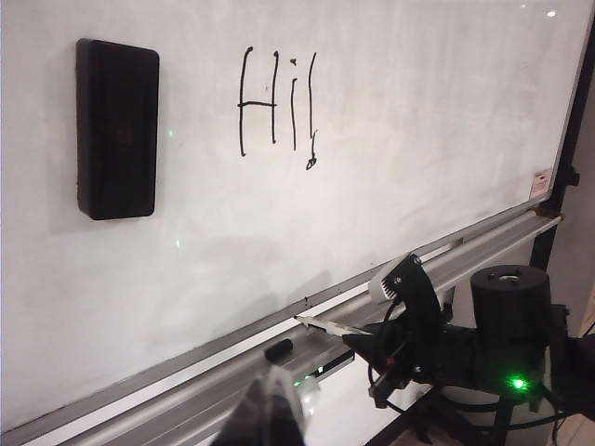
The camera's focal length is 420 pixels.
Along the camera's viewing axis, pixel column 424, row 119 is 59.6 centimeters out.
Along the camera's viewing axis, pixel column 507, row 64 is 70.5 centimeters out.
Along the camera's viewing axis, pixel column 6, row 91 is 27.1 centimeters out.
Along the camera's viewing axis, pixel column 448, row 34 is 57.1 centimeters out.
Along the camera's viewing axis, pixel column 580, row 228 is 101.7 centimeters out.
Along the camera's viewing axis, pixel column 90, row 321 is 36.0 centimeters out.
